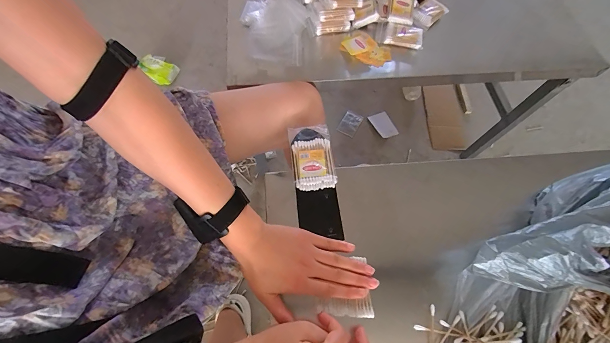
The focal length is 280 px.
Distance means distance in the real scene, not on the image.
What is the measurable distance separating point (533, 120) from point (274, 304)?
50.74 inches

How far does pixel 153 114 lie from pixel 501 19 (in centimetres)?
102.4

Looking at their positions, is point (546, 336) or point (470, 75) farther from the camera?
point (470, 75)

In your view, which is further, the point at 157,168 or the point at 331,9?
the point at 331,9

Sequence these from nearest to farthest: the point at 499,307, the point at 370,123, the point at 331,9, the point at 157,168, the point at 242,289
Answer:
the point at 157,168, the point at 499,307, the point at 331,9, the point at 242,289, the point at 370,123

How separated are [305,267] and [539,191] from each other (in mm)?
391

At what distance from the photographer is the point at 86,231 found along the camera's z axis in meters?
0.321

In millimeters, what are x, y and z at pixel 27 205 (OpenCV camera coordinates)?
(-276, 34, 275)

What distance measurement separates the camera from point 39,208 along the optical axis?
0.935 ft

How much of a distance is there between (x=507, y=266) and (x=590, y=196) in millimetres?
150

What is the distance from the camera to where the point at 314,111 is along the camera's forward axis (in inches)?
19.35

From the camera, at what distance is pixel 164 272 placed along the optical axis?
0.375m

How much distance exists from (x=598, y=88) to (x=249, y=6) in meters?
1.475

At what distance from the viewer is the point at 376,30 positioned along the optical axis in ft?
1.984

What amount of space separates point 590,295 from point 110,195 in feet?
2.050

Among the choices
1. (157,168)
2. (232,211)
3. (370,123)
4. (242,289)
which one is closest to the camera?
(157,168)

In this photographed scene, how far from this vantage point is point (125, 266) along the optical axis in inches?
14.47

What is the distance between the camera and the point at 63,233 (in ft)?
0.982

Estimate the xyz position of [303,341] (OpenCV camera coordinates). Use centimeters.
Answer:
(-0.2, 17.4, 28.2)

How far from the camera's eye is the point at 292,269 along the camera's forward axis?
0.339 meters

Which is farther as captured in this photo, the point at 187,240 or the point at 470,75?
the point at 470,75

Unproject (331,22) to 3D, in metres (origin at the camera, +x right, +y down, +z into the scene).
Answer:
(0.055, -0.303, 0.564)

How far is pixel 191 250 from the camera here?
392 mm
